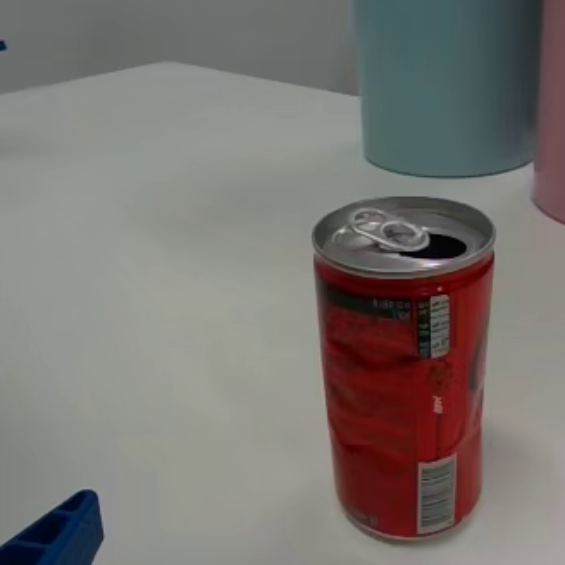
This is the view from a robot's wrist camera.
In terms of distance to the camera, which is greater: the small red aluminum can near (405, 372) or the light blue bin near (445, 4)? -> light blue bin
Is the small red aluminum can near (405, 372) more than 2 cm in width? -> Yes.
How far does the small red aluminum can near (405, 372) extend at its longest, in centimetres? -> 11
